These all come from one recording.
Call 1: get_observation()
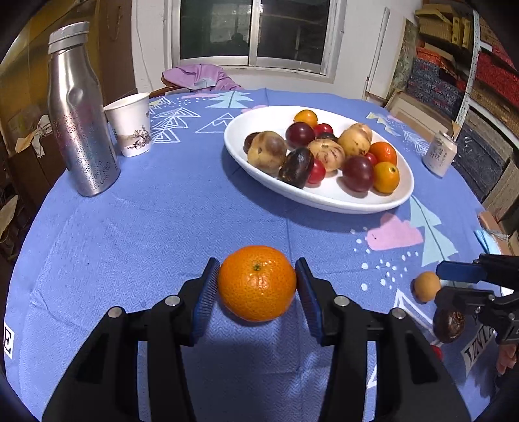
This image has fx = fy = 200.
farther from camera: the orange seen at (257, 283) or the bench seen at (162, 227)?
the bench
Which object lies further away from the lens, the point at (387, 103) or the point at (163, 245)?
the point at (387, 103)
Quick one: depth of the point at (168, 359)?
47 millimeters
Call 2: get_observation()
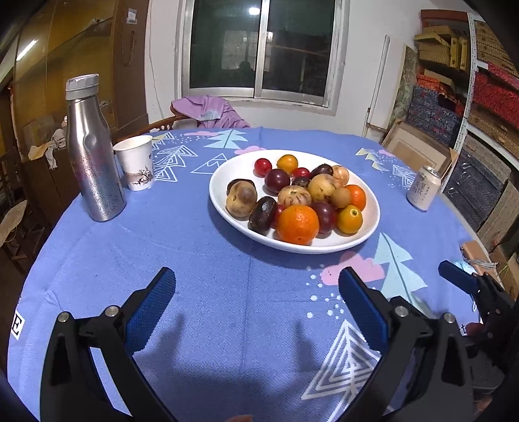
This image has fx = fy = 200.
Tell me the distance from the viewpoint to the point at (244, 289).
194 millimeters
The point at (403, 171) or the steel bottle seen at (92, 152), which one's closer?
the steel bottle seen at (92, 152)
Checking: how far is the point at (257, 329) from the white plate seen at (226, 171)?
244 millimeters
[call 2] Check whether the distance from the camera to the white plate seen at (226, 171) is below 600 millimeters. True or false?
true
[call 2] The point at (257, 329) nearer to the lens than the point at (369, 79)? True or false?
true
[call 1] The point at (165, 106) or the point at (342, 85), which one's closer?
the point at (165, 106)
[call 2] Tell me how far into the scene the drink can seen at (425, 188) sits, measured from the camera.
307 millimeters
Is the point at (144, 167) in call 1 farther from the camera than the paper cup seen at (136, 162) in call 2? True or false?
false
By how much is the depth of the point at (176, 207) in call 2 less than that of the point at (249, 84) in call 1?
858 millimeters
